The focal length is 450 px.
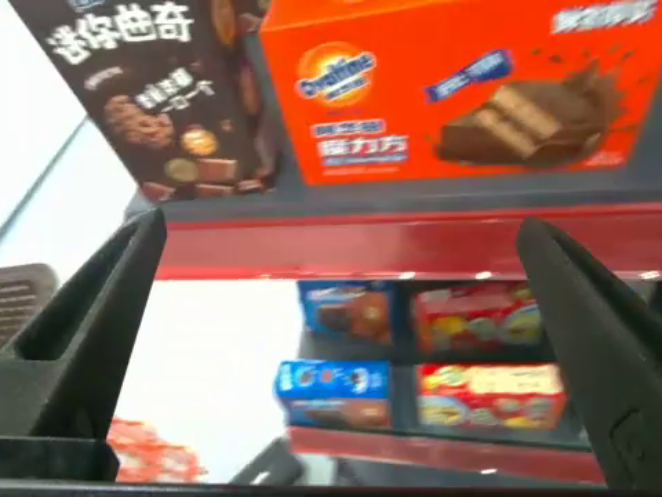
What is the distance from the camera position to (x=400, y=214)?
25.1 cm

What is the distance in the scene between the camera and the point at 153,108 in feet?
0.791

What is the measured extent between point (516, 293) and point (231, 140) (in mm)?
409

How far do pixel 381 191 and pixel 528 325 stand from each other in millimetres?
383

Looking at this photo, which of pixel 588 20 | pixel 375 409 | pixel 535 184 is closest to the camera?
pixel 588 20

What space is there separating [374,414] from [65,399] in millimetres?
501

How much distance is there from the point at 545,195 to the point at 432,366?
0.328m

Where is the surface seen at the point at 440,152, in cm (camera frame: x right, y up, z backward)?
(5.8, 5.1, -24.4)

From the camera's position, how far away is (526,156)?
0.239 metres

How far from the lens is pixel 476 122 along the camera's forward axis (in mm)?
228

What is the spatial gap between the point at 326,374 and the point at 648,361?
18.40 inches

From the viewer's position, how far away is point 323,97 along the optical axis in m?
0.229

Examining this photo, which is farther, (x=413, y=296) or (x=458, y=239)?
(x=413, y=296)

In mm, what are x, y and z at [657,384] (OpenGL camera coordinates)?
(55, -23, -78)

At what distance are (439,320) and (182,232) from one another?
0.375m

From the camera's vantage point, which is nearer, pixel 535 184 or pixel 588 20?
pixel 588 20

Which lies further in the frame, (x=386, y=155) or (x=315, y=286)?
(x=315, y=286)

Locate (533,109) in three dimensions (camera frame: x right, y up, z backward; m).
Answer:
(0.096, 0.066, -0.220)

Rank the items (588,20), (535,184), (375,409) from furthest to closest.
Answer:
(375,409) → (535,184) → (588,20)

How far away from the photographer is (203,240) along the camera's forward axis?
0.281 metres

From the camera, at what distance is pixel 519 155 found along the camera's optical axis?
239mm

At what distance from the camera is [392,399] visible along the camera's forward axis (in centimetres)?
56.3

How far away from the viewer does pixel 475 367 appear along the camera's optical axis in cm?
50.8
